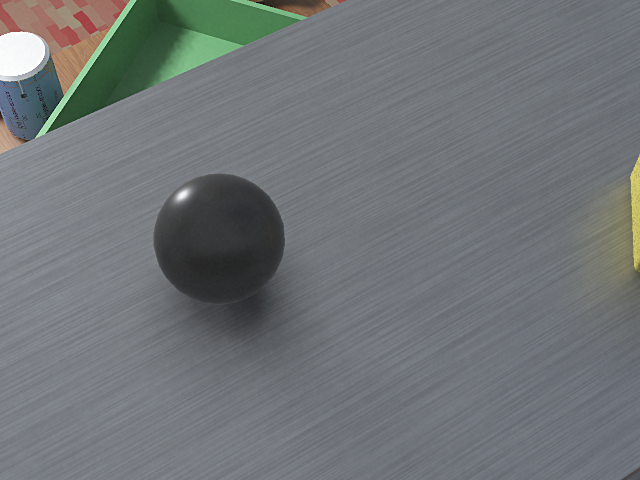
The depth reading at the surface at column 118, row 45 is 121 cm.
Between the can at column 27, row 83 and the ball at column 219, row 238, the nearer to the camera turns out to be the ball.
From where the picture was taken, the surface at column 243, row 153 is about 50 cm away.
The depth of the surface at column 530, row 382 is 44 cm.
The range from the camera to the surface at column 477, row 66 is 54 cm.
